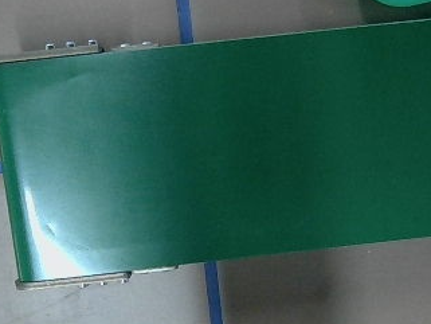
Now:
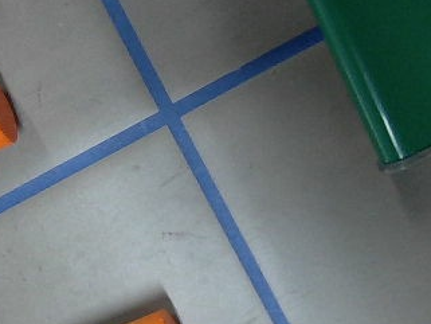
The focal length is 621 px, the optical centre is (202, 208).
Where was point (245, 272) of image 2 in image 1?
out of view
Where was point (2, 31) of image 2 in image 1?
out of view
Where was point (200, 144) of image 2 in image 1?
out of view
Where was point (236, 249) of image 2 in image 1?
out of view
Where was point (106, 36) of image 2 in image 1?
out of view
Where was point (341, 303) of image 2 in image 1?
out of view
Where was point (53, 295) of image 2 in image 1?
out of view
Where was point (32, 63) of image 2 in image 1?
out of view
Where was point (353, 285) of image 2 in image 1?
out of view
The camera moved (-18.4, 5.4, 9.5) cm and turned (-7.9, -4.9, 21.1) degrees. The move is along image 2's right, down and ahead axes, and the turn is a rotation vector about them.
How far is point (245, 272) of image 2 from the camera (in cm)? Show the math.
Match in image 1: out of view, so can't triangulate
Depth ≈ 44.3 cm
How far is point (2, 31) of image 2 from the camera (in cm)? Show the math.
Match in image 1: out of view, so can't triangulate
Depth ≈ 39.9 cm
